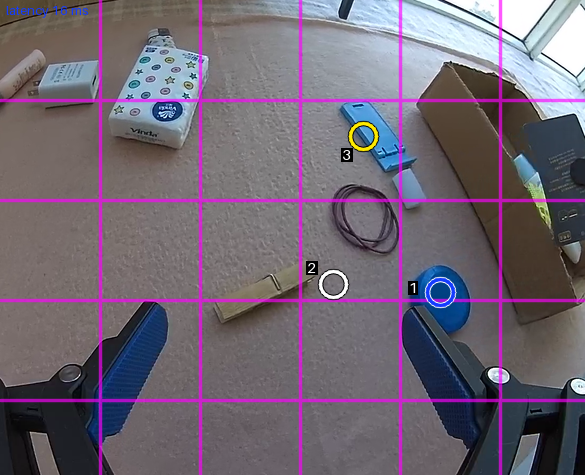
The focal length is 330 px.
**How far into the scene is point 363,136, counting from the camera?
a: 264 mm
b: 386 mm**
a: 264 mm

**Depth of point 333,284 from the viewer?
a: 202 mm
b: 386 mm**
a: 202 mm

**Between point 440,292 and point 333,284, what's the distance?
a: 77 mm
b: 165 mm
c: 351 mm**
a: 77 mm

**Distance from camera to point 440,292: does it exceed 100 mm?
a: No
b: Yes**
b: Yes

